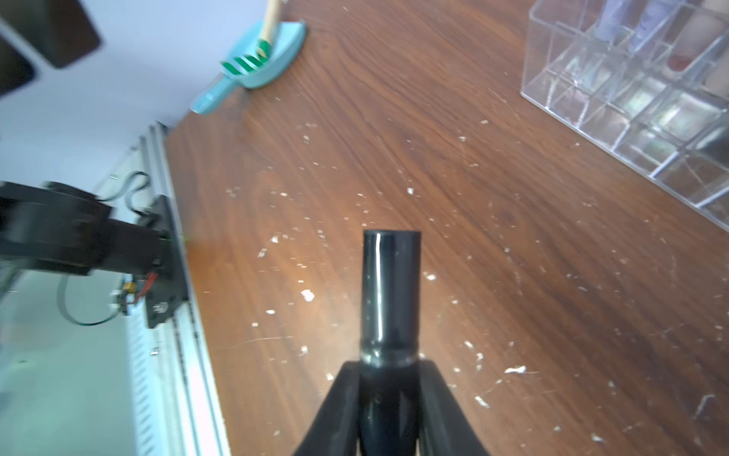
**Question:** Ignore everything else; how wide is the matte black cap? Tell me briefly.
**Answer:** Just about 20 millimetres.

**Question:** From this vantage point, how far off is the matte black cap? Tell me briefly.
**Answer:** Maybe 90 millimetres.

